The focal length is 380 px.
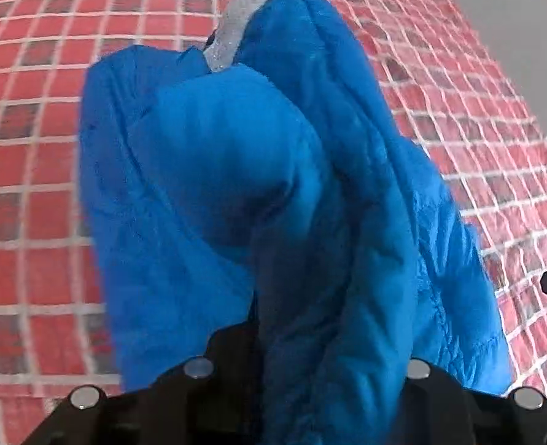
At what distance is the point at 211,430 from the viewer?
68 millimetres

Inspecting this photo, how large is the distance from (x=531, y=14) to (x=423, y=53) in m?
0.99

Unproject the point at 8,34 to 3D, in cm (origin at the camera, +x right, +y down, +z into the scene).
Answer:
(-32.9, -22.0, 33.0)

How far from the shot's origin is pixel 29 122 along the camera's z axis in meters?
0.29

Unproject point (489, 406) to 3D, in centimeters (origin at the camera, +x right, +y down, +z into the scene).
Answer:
(4.7, 4.2, 6.7)

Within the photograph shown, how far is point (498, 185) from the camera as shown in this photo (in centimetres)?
44.6

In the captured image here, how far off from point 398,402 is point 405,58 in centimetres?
55.8

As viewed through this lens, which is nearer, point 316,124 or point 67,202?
point 316,124

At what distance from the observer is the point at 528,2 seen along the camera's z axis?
99.9 centimetres

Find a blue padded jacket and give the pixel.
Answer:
(243, 204)

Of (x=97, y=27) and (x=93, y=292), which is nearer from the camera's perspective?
(x=93, y=292)

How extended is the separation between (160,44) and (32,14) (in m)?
0.19

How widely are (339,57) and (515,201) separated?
439 millimetres

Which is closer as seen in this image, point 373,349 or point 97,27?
point 373,349

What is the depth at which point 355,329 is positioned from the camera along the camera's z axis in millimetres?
81

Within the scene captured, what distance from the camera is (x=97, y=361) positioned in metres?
0.23

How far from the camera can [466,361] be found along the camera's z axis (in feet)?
0.84

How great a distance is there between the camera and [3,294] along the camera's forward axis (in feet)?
0.75
